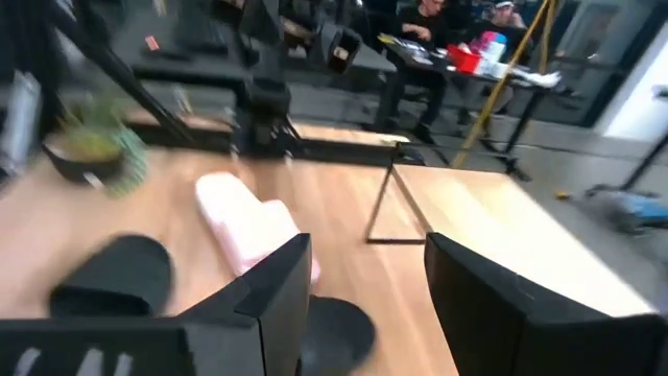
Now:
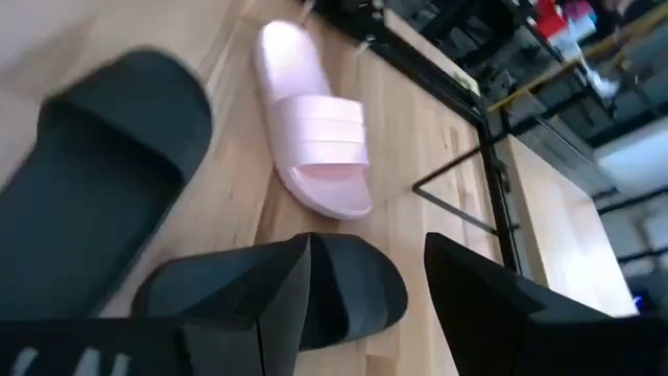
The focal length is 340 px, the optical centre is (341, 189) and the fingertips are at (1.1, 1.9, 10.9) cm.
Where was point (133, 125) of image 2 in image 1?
[109, 285]
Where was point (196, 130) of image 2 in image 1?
[159, 272]
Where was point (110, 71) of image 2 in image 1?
[93, 259]
